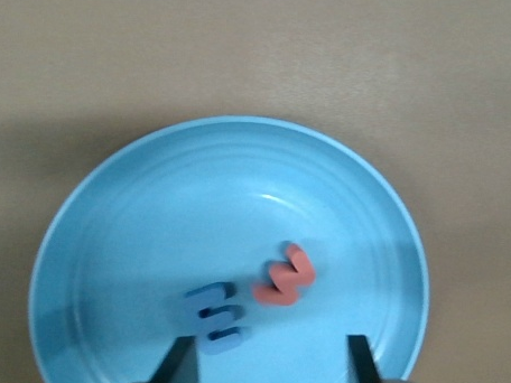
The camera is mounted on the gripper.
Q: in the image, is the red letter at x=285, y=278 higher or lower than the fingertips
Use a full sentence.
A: In the image, the red letter at x=285, y=278 appears higher than the fingertips.
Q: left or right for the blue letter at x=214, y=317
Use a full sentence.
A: Horizontally, the blue letter at x=214, y=317 is offset from the gripper to the left.
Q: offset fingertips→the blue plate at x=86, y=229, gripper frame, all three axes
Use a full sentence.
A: Expressed in the hand's own frame, the displacement to the blue plate is 9.2 cm to the left, 3.8 cm up and 4.9 cm forward.
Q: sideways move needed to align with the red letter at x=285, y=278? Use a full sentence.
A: The arm's lateral step to align the jaws with the red letter at x=285, y=278 is 0.3 cm to the right.
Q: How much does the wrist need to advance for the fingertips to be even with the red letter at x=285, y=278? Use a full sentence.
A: Looking down the gripper's axis, the fingertips are behind the red letter at x=285, y=278 by 6.9 cm.
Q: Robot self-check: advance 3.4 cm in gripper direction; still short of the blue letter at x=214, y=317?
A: yep
